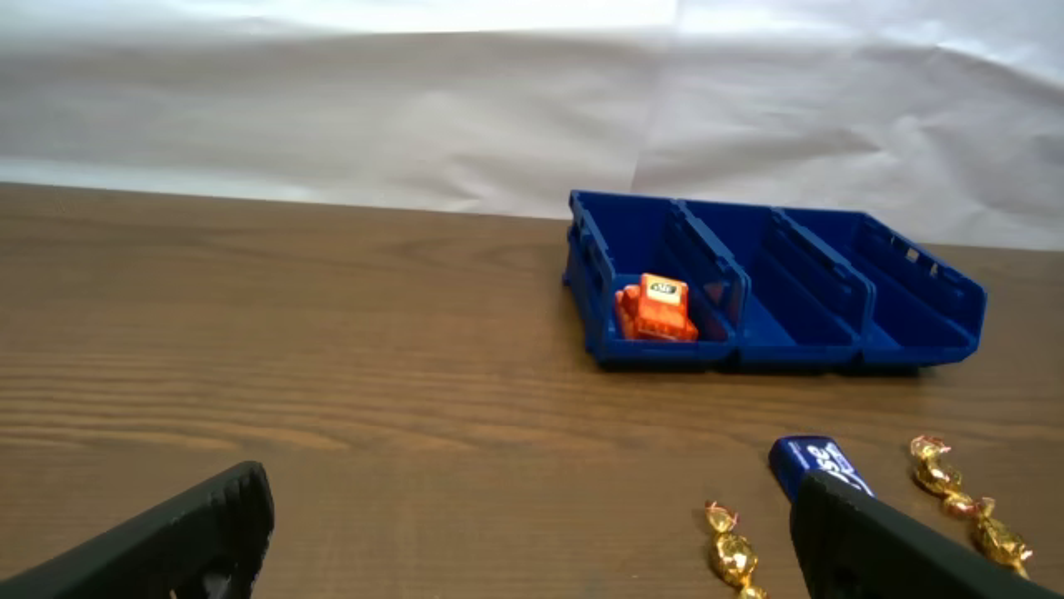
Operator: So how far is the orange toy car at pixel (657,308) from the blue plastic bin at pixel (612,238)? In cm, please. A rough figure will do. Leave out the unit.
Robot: 12
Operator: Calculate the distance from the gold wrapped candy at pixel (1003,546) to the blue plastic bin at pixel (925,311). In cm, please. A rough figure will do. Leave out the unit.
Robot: 21
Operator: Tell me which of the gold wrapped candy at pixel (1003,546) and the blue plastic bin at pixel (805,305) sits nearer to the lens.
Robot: gold wrapped candy
